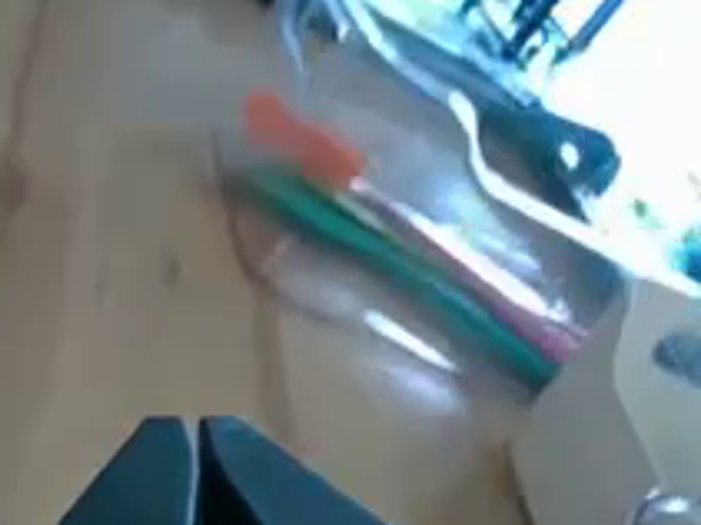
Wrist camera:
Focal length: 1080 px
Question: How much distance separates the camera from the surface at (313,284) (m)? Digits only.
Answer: 0.458

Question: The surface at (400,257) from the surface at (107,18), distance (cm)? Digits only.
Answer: 19.8

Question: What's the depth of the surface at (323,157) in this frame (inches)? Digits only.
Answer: 20.1

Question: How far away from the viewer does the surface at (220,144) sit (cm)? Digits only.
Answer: 51.2

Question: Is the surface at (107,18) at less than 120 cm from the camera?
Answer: yes

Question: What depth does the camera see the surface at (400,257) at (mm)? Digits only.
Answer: 507

